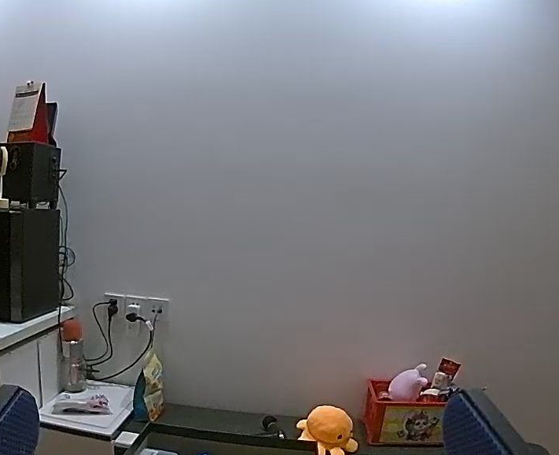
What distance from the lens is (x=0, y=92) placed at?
1.701 meters

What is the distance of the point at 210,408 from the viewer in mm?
1668

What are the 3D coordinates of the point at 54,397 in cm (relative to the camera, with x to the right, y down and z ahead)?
(-78.2, 59.1, 149.6)

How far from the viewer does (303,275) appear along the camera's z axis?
5.430 ft

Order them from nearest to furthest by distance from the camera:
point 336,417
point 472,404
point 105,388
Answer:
1. point 472,404
2. point 336,417
3. point 105,388

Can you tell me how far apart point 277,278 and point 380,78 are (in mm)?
793

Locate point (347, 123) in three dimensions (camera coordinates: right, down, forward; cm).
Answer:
(23.9, -35.8, 164.8)

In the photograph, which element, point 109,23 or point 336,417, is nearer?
point 336,417

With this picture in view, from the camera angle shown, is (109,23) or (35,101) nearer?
(35,101)

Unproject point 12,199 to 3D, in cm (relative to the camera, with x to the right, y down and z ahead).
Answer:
(-85.8, -10.0, 139.7)

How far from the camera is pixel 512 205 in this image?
163.0cm

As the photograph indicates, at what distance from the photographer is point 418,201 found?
164.1 centimetres

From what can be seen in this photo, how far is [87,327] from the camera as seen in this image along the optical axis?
1.675m

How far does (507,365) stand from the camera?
5.354 feet

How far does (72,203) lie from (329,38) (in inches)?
43.86

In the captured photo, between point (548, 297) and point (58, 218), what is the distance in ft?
5.991

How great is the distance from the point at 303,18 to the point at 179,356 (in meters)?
1.303

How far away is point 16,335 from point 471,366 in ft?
5.075

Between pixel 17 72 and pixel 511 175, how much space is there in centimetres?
195.1

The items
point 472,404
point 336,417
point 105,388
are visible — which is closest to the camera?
point 472,404

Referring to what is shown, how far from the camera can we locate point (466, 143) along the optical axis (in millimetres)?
1634

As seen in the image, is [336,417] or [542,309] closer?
[336,417]

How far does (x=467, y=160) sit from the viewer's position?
1.635m
